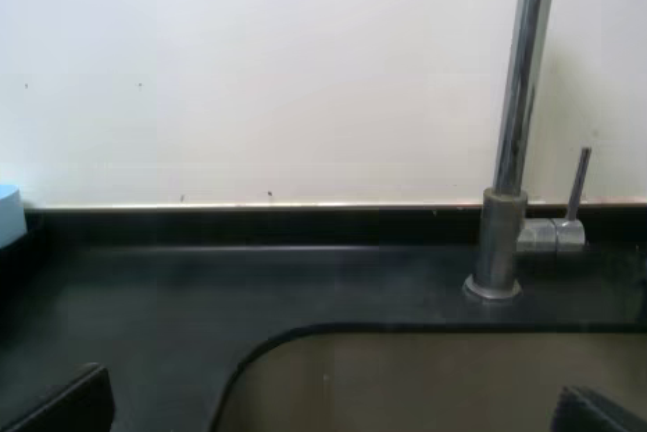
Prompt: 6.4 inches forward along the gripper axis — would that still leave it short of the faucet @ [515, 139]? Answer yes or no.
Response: Yes

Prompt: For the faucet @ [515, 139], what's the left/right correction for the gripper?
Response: 138 millimeters right

